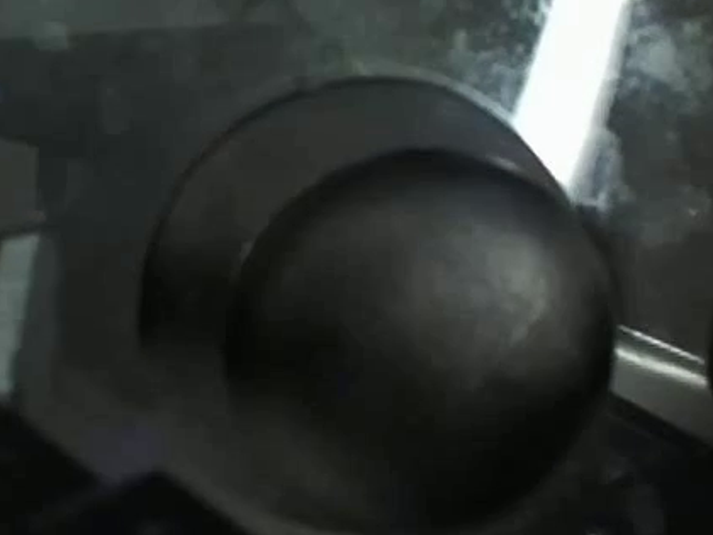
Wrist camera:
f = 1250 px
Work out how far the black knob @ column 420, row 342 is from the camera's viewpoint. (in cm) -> 14.4 centimeters
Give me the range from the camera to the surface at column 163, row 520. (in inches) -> 3.8 inches
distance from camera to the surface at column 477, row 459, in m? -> 0.148 meters
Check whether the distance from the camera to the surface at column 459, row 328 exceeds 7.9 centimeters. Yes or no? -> Yes
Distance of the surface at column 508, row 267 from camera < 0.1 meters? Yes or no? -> No
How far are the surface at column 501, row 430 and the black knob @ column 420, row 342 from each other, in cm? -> 1.4 centimeters
